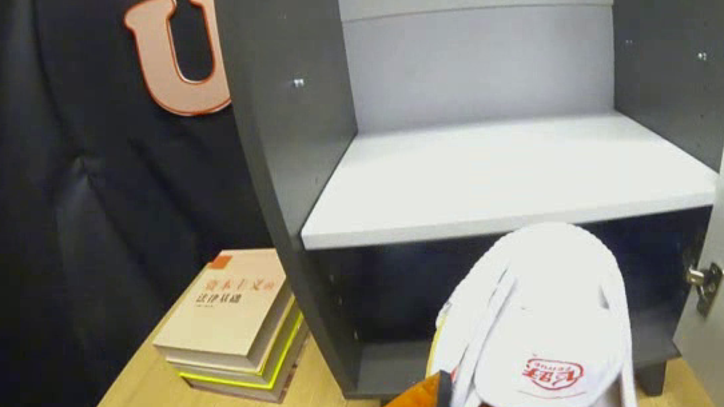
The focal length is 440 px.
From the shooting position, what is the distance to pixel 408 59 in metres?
0.514

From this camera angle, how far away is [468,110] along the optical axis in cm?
53.3

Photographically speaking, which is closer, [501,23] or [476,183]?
[476,183]

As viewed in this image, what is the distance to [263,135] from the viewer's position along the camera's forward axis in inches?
11.32

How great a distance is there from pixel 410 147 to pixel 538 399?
38.5 cm

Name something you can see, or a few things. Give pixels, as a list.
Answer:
- white shoe (548, 338)

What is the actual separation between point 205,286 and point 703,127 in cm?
65.1

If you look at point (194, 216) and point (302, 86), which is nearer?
point (302, 86)

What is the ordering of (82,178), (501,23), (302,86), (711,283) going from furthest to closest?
1. (82,178)
2. (501,23)
3. (302,86)
4. (711,283)

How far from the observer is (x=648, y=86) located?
378 mm

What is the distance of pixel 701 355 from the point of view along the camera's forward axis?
0.265 metres

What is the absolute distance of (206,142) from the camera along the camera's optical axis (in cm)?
77.5

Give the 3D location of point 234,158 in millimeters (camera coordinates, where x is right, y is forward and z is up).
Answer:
(-237, 779, 93)

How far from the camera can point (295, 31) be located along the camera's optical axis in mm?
344

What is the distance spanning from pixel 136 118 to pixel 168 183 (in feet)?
0.544

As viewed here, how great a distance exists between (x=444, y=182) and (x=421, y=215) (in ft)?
0.201

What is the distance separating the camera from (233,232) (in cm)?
86.1

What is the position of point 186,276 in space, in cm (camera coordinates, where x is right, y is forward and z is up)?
(-40.3, 92.2, -18.5)
